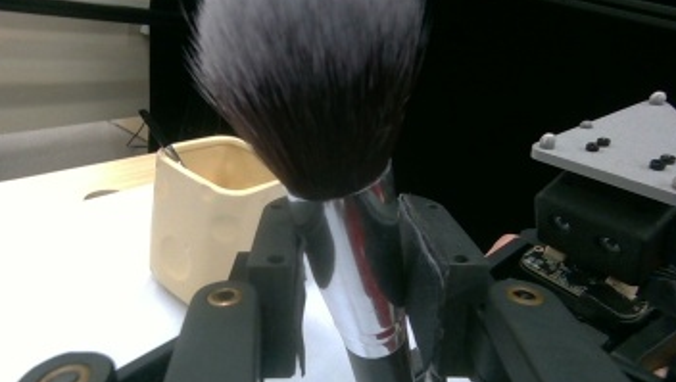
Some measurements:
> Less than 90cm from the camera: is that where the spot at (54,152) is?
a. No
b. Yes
a
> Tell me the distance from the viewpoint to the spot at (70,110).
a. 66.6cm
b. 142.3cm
b
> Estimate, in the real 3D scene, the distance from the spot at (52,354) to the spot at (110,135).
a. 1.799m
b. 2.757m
a
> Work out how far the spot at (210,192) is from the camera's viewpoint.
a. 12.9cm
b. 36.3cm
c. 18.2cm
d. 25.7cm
d
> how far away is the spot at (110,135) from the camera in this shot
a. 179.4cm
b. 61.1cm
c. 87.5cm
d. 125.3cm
a
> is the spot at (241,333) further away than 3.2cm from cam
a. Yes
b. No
a
